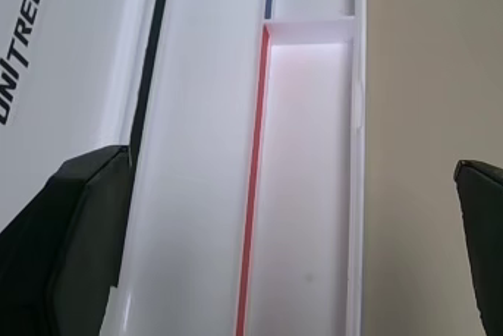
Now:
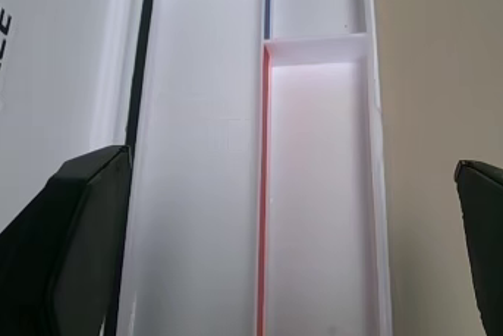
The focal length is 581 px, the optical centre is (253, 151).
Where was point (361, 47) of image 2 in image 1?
[351, 29]
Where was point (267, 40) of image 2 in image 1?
[267, 20]
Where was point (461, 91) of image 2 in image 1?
[438, 73]
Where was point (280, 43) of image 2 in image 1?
[279, 23]
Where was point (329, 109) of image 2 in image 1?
[319, 84]
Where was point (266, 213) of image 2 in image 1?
[257, 173]
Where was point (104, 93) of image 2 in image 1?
[121, 62]
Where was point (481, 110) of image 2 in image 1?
[455, 90]
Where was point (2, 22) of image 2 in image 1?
out of view
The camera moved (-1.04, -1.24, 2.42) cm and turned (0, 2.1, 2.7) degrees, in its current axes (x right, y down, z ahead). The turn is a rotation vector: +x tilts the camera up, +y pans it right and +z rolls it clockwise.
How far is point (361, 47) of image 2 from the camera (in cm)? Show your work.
Same point in image 1: (351, 29)
Lens distortion: small
Without the rotation = (351, 29) rotated by (0, -2.1, -2.7) degrees = (323, 26)
Shift in x = 323 - 361 = -38 px
Pixels from centre = 323 - 253 = 70 px
Depth = (focal length * move right - pixels from centre * move ahead) / shift = (581 * (-1.04) - 70 * 2.42) / (-38) = (-604.24 - 169.4) / (-38) = -773.64 / (-38) = 20.4 cm
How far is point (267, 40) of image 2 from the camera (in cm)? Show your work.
Same point in image 1: (267, 20)
Lens distortion: small
Without the rotation = (267, 20) rotated by (0, -2.1, -2.7) degrees = (240, 20)
Shift in x = 240 - 267 = -27 px
Pixels from centre = 240 - 253 = -13 px
Depth = (focal length * move right - pixels from centre * move ahead) / shift = (581 * (-1.04) - (-13) * 2.42) / (-27) = (-604.24 - (-31.46)) / (-27) = -572.78 / (-27) = 21.2 cm
